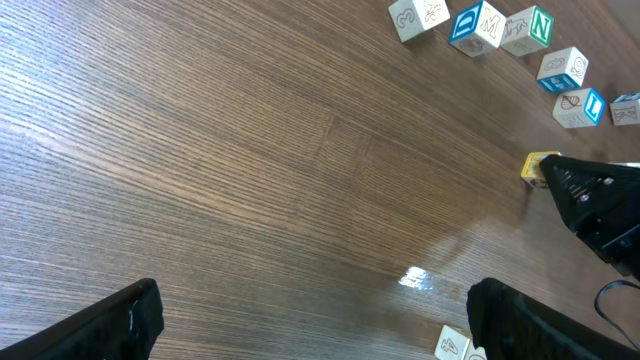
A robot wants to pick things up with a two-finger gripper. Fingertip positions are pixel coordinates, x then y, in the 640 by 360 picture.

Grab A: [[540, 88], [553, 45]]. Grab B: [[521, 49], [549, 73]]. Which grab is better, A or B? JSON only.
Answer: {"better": "A", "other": "finger_hits_object"}

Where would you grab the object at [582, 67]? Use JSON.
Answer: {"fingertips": [[544, 109], [554, 33]]}

